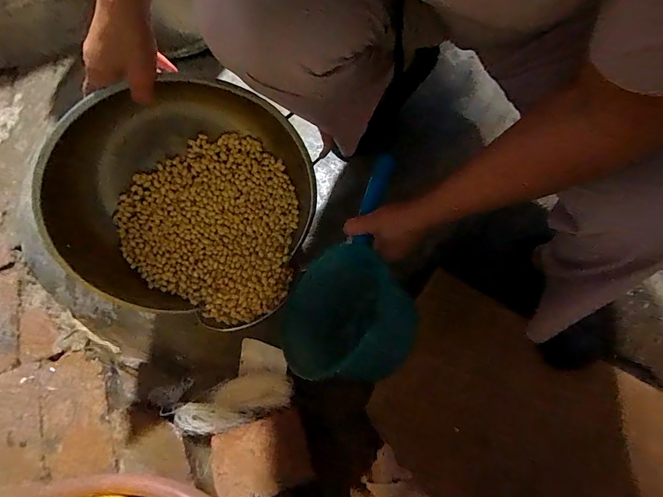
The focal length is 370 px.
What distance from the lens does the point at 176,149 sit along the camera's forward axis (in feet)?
1.816

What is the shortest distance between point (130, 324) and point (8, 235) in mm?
388

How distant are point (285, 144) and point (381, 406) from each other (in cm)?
47.9

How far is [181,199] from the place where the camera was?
0.575 metres

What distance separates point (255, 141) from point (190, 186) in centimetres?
12.3

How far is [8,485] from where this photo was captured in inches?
23.64

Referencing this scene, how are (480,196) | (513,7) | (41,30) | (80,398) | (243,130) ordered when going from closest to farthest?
1. (513,7)
2. (480,196)
3. (243,130)
4. (80,398)
5. (41,30)

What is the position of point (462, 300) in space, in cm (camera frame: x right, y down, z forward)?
(24.3, 9.7, 69.0)

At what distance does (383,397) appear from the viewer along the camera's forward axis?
0.662m

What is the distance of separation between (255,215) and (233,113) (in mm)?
157

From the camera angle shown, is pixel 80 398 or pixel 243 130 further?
pixel 80 398

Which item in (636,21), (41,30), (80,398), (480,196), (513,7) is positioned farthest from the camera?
(41,30)

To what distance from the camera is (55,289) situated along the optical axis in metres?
0.739

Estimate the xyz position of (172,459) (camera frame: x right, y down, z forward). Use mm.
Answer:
(-264, 348, 613)

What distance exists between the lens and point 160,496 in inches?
23.25

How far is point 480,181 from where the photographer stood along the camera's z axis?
364 mm

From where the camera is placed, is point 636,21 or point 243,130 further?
point 243,130

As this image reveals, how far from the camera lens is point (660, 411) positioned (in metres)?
0.638

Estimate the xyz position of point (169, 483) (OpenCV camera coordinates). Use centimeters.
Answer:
(-26.0, 37.8, 59.5)

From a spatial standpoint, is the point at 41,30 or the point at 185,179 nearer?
the point at 185,179

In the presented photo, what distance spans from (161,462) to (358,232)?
50.4 cm

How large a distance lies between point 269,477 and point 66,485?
1.068ft

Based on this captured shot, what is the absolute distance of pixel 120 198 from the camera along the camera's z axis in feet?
1.806
